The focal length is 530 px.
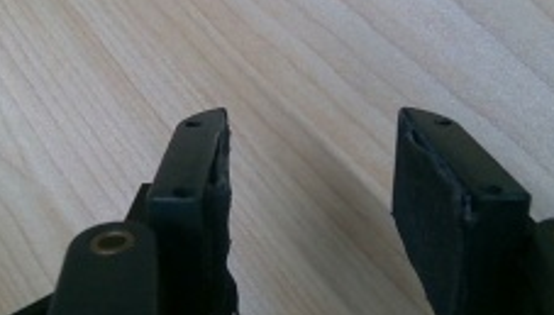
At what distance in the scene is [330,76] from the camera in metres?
0.136

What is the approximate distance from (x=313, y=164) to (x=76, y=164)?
6.3 centimetres

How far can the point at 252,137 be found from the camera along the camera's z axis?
0.137 meters

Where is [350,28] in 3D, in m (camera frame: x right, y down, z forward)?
(0.019, -0.034, 0.138)

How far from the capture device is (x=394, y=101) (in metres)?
0.134

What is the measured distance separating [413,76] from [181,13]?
64mm

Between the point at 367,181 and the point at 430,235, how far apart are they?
4.8 cm

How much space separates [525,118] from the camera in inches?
5.13

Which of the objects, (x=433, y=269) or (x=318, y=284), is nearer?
(x=433, y=269)

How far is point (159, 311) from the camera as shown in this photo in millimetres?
61

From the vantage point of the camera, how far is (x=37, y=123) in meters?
0.143

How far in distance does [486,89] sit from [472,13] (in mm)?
20

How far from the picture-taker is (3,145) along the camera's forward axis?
0.143m

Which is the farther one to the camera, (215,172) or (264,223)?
(264,223)

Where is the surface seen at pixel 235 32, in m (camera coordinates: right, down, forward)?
(-0.011, -0.034, 0.141)

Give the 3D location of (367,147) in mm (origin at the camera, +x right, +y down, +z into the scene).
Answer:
(22, -3, 133)

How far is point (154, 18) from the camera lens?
143 mm

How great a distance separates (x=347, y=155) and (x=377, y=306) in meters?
0.036

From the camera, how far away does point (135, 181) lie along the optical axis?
0.138m

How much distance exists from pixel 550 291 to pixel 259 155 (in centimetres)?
8.4
